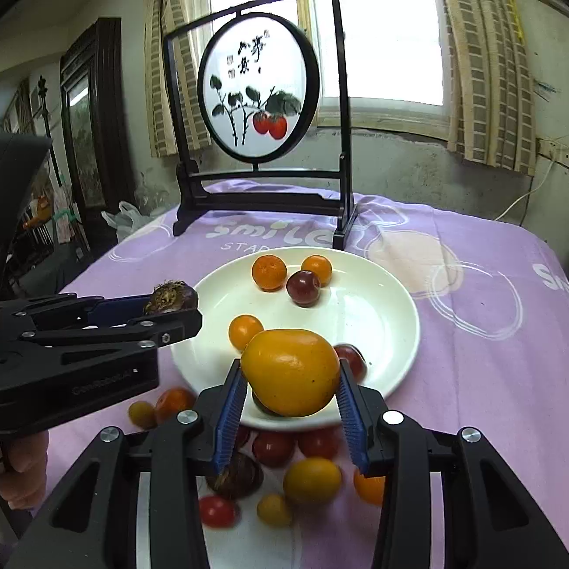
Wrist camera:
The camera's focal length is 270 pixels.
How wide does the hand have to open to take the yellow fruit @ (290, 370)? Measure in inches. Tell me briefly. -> Roughly 1.5 in.
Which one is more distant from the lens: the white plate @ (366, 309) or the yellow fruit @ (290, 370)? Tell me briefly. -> The white plate is deeper.
